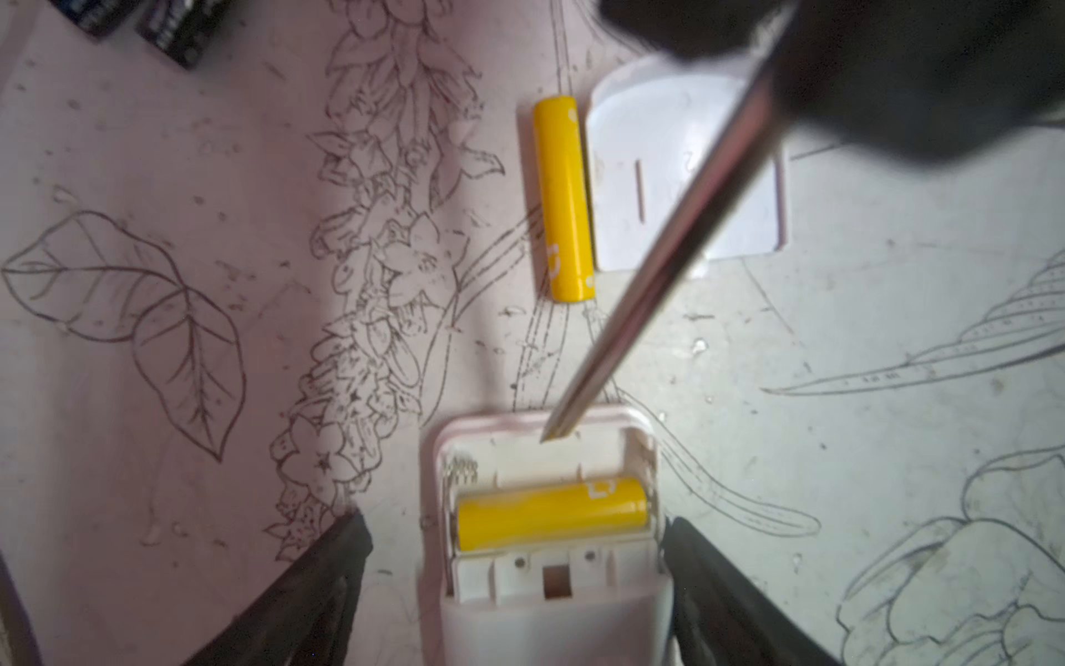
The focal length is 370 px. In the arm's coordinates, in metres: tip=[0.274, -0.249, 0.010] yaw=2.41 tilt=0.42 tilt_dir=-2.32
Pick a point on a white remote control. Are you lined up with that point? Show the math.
White remote control: at (546, 610)
Spot straight below the gripper: (508, 542)
Error right in the picture ~ 0.010 m
Error up in the picture ~ -0.008 m
Picture right, in the arm's axes = (cos(yaw), sin(yaw)) = (cos(2.41), sin(2.41)) = (-0.744, 0.668)
Picture up, in the arm's axes = (-sin(yaw), cos(yaw)) = (-0.668, -0.744)
Move = error right * picture right + error up * picture up = 0.010 * (-0.744, 0.668) + (-0.008) * (-0.668, -0.744) = (-0.002, 0.013) m
Goal = tip + move = (0.274, -0.249) + (-0.002, 0.013) = (0.272, -0.236) m
Length of the move = sqrt((-0.002)**2 + 0.013**2) = 0.013 m
Lined up (within 0.02 m)? 0.013 < 0.02, so yes
